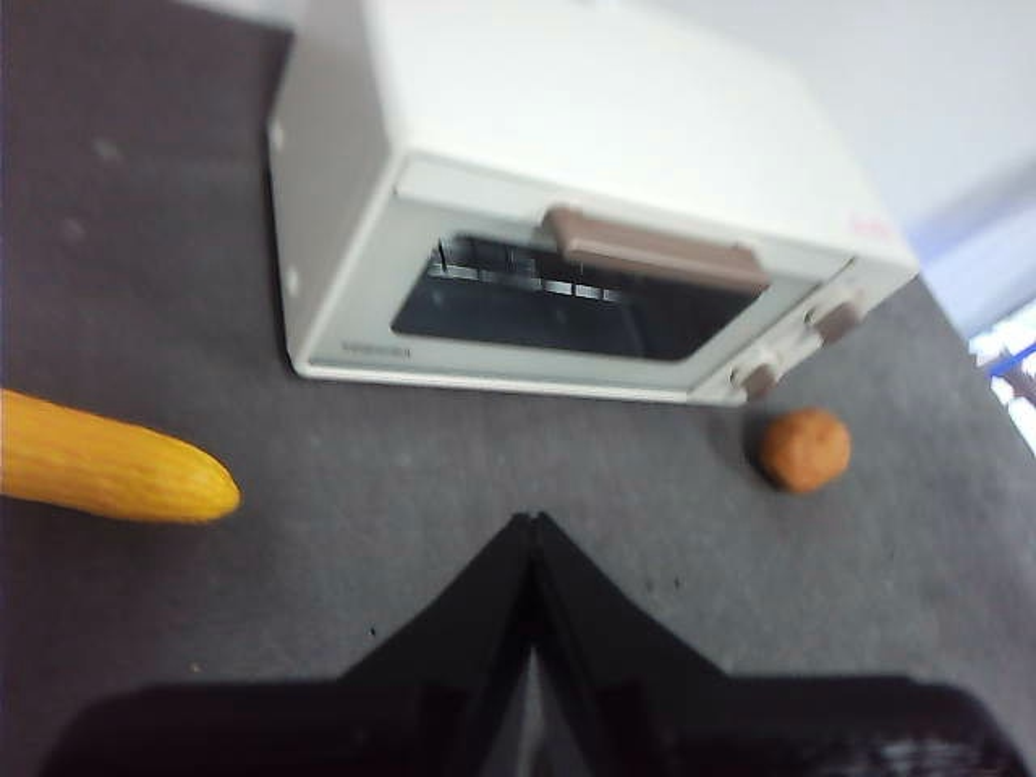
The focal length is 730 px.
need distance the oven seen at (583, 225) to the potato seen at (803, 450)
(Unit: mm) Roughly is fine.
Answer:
about 318 mm
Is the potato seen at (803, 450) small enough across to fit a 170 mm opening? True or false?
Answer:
true
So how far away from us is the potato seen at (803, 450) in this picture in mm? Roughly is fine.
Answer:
about 571 mm
